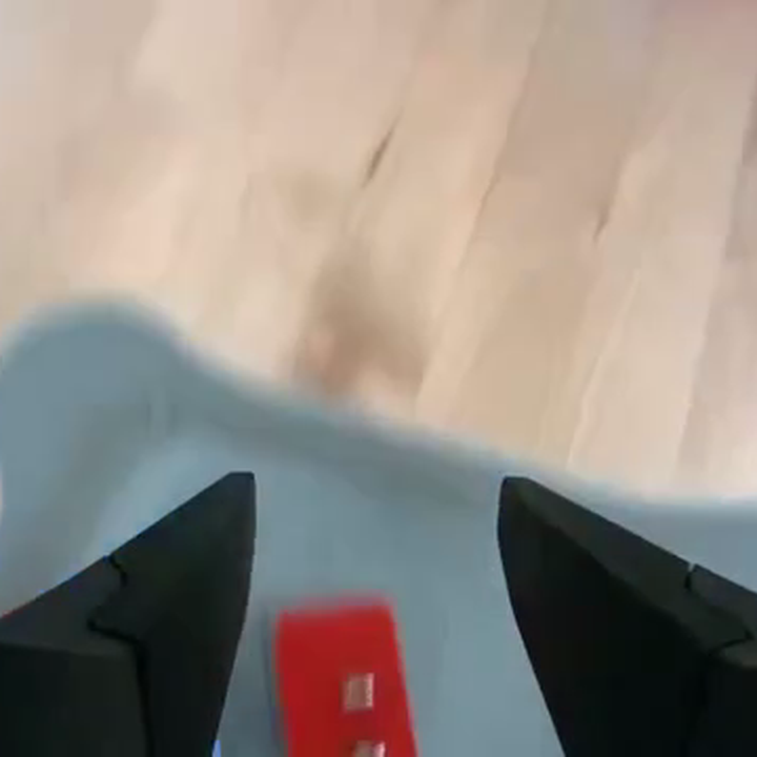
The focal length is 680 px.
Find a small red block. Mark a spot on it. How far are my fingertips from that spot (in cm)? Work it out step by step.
Where the fingertips would meet: pixel (374, 504), depth ≈ 11.0 cm
Small red block: pixel (337, 671), depth ≈ 15.2 cm
Ahead = object depth − fingertip depth = 15.2 − 11.0 = 4.2 cm
Right of the fingertips ≈ -0.4 cm
Down from the fingertips ≈ 4.5 cm
Total distance = √(ahead² + right² + down²) = √(4.2² + (-0.4)² + 4.5²) = 6.2 cm
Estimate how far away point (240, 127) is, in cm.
25.0
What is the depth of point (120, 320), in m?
0.224
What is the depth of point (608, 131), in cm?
27.3
